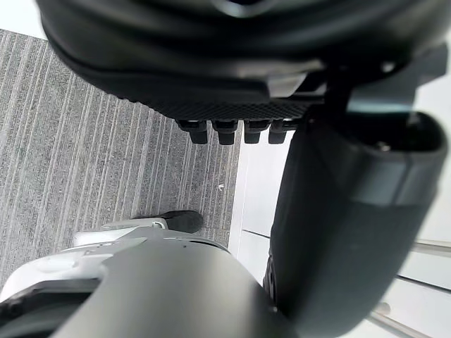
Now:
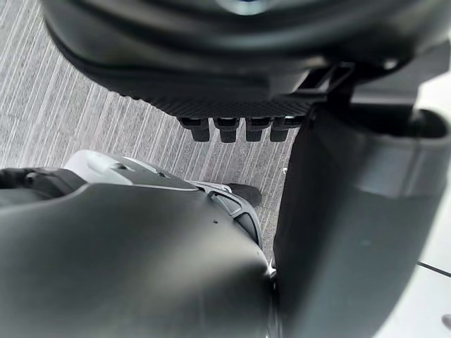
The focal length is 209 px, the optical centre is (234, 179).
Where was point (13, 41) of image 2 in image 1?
out of view
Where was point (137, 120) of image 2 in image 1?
[42, 163]
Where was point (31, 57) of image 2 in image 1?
out of view
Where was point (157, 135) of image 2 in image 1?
[71, 175]
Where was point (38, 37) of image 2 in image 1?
out of view
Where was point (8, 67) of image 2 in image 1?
out of view
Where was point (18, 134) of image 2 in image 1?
out of view
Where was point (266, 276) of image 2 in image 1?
on the gripper
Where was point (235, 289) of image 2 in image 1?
out of view
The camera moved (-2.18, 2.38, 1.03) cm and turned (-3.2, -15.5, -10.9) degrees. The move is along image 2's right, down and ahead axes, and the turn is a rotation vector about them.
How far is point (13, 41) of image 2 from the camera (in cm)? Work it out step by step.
Same point in image 1: out of view, so can't triangulate
Depth ≈ 62.8 cm
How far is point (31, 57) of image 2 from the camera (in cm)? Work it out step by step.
Same point in image 1: out of view, so can't triangulate
Depth ≈ 63.1 cm
